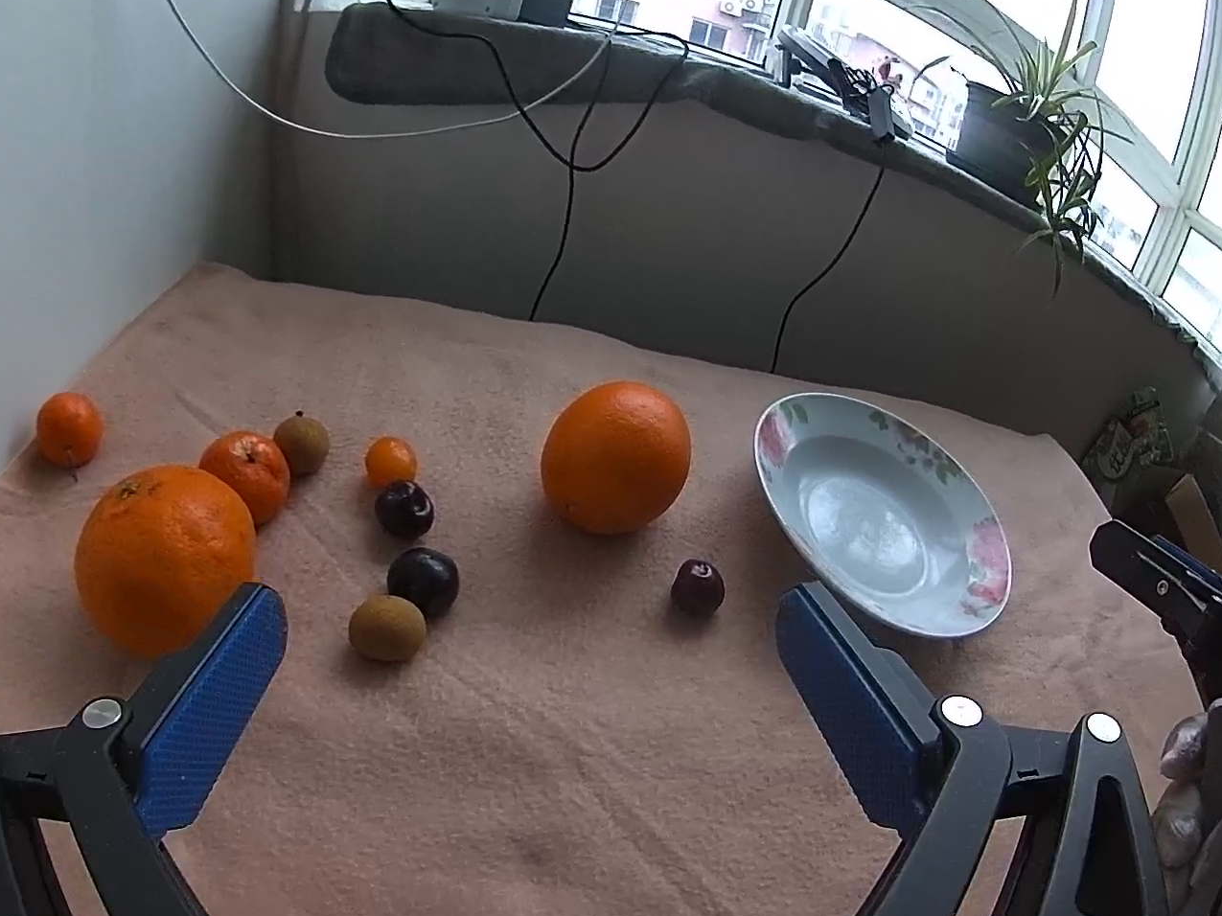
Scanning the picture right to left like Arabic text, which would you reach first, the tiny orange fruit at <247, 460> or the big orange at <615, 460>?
the big orange
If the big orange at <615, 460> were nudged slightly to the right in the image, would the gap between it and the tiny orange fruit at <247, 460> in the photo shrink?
no
